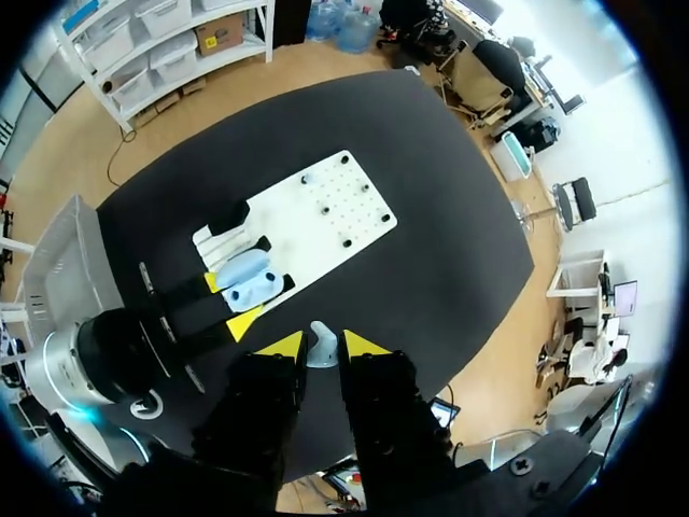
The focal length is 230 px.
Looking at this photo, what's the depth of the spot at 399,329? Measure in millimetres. 357 millimetres.
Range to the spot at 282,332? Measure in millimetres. 317 millimetres.
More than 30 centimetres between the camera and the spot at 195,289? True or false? False.
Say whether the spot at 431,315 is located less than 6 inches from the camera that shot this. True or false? False.
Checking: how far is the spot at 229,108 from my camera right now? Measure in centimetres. 112.0 centimetres.
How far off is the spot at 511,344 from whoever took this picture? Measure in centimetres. 130.0 centimetres.
